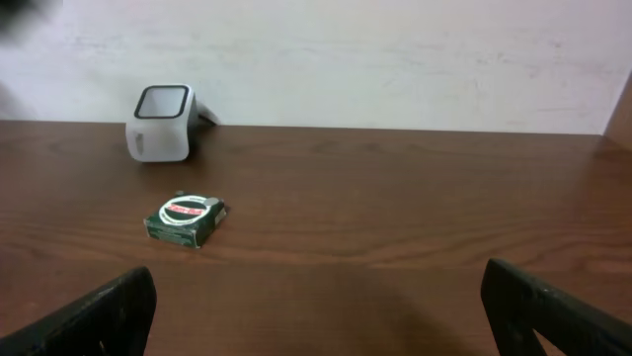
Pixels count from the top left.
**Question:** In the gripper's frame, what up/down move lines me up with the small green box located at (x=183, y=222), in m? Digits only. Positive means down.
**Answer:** 0.108

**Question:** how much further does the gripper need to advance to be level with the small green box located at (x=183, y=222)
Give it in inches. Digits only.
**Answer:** 8.1

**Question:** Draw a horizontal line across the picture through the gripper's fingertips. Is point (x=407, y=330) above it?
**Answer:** no

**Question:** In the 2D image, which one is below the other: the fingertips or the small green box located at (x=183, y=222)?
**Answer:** the fingertips

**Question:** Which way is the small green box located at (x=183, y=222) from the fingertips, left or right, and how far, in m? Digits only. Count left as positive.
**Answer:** 0.135

